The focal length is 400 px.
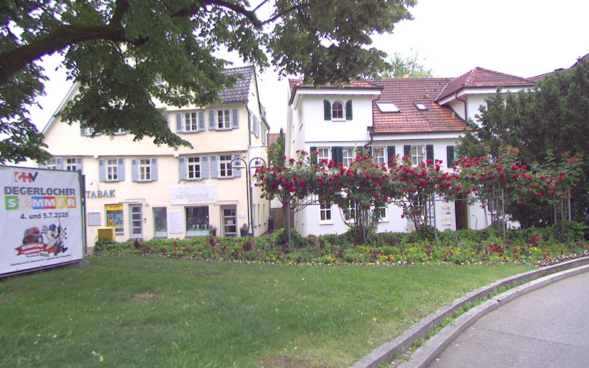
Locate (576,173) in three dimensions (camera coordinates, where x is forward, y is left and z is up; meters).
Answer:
(13.35, -8.81, 0.29)

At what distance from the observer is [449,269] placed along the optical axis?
8.01 m

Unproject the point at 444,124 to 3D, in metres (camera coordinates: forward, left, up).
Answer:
(22.81, -8.15, 3.14)

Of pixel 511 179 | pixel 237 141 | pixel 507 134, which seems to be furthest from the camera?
pixel 237 141

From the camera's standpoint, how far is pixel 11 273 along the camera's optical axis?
6.47 m

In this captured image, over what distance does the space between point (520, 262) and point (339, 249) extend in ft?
13.4

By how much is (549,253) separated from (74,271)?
422 inches

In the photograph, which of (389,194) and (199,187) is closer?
(389,194)

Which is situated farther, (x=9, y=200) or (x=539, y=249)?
(x=539, y=249)

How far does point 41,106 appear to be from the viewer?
434 inches

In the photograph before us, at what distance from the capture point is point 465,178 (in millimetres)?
13349

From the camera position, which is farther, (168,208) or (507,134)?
(168,208)

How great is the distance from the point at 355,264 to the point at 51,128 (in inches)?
832

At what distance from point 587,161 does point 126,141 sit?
20.5m

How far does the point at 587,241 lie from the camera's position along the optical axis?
12.9 m

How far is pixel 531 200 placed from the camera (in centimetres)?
1521

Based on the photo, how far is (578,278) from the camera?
905cm

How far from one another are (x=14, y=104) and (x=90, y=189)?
1211cm

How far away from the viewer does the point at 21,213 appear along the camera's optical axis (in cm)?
668

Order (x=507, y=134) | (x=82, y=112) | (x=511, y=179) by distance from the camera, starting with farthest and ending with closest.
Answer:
1. (x=507, y=134)
2. (x=511, y=179)
3. (x=82, y=112)

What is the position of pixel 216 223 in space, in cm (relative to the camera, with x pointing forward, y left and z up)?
(2152, 425, -210)

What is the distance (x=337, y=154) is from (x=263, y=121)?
715 cm

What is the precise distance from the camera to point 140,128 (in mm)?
10469
